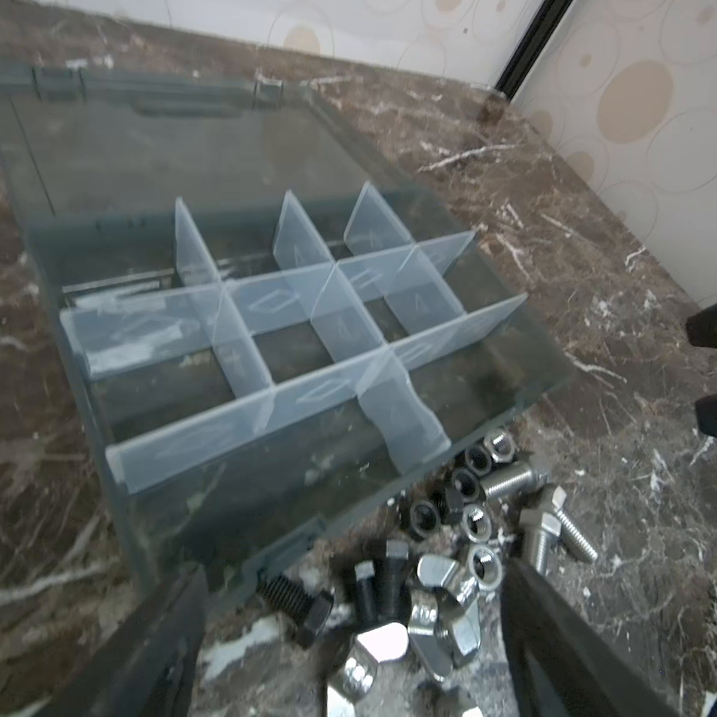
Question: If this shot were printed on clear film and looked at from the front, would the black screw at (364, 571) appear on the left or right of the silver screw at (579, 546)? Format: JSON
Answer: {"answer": "left"}

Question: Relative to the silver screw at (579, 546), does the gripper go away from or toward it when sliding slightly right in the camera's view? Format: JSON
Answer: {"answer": "toward"}

